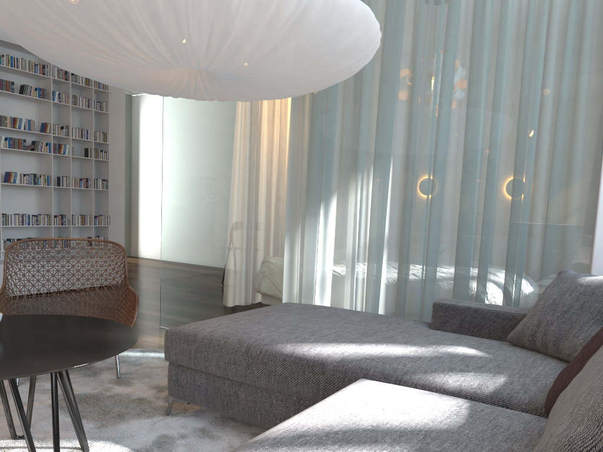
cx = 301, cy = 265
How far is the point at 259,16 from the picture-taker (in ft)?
5.09

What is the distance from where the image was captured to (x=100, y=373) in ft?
9.41

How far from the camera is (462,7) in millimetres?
2629

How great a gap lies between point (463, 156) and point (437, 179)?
18cm

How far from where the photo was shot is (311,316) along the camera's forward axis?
252 cm

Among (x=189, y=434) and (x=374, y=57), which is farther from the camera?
(x=374, y=57)

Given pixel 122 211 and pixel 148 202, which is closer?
pixel 122 211

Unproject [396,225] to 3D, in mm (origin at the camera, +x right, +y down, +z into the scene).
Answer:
(527, -220, 2903)

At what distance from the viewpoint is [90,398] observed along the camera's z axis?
250 cm

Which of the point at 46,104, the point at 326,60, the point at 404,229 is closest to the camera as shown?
the point at 326,60

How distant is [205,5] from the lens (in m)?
1.49

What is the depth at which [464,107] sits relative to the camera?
8.71 ft

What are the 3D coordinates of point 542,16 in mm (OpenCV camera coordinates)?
(1127, -1161, 2433)

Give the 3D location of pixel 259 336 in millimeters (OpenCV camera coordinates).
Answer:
(-170, 292, 2133)

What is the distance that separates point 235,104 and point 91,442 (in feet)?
7.57

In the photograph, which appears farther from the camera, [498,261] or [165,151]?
[165,151]

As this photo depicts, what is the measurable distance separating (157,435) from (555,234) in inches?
79.0

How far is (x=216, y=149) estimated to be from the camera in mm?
3588

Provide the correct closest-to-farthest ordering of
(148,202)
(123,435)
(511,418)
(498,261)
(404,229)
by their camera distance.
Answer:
1. (511,418)
2. (123,435)
3. (498,261)
4. (404,229)
5. (148,202)

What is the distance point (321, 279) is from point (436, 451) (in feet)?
6.85

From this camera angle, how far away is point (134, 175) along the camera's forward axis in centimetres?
899

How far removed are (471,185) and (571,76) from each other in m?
0.65

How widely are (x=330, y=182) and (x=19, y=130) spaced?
137 inches
